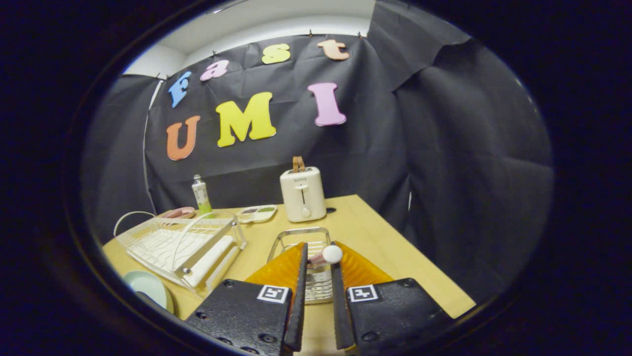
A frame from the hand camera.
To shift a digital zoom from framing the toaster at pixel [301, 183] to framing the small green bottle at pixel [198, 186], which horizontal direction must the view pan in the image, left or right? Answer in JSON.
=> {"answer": "left"}
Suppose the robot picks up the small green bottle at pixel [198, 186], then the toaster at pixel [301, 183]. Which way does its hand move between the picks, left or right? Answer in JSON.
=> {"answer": "right"}
